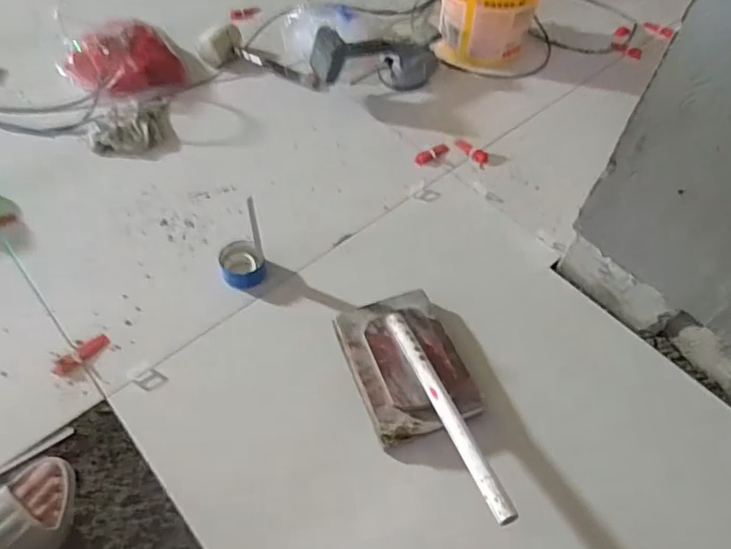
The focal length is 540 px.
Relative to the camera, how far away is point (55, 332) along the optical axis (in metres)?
0.884

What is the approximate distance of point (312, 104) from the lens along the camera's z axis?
121.6 cm

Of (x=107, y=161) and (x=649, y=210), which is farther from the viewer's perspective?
(x=107, y=161)

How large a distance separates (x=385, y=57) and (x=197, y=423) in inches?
35.56

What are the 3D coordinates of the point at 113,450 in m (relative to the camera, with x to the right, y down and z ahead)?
(-0.361, 0.251, 0.779)

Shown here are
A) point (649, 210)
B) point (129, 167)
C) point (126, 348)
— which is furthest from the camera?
point (129, 167)

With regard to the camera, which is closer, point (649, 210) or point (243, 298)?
point (649, 210)

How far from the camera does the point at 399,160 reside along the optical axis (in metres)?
1.120

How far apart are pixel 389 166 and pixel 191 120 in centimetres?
45.5

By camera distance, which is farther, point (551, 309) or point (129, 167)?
point (129, 167)

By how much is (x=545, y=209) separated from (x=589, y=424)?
1.398ft

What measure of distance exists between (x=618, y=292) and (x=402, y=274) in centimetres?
35.8

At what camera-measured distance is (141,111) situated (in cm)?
114.8

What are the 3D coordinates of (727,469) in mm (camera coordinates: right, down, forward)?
(518, 278, 776)

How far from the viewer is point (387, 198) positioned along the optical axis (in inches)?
42.13

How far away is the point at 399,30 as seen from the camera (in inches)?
55.85

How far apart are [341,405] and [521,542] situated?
0.316 metres

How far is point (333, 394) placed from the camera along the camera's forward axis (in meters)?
0.839

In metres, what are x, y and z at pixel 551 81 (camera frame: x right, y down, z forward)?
(0.449, -0.464, 1.309)

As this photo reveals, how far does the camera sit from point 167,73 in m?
1.246

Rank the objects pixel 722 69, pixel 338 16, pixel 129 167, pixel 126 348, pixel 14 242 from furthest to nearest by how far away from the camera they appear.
pixel 338 16, pixel 129 167, pixel 14 242, pixel 126 348, pixel 722 69

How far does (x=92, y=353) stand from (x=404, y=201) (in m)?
0.611

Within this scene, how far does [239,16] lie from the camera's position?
1440mm
